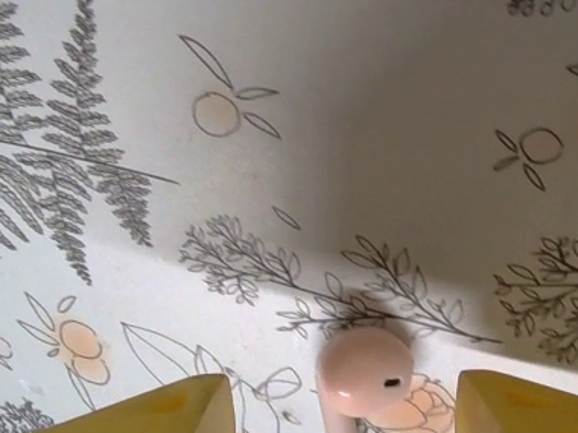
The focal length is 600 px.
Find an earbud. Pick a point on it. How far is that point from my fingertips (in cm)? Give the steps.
Where the fingertips would meet: pixel (345, 398), depth ≈ 9.3 cm
Earbud: pixel (365, 369), depth ≈ 10.3 cm
Forward = object depth − fingertip depth = 10.3 − 9.3 = 1.0 cm
Right of the fingertips ≈ 0.4 cm
Down from the fingertips ≈ -0.1 cm
Distance = √(forward² + right² + down²) = √(1.0² + 0.4² + (-0.1)²) = 1.1 cm
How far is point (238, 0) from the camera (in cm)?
9.2
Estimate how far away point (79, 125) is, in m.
0.109
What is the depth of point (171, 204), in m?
0.110
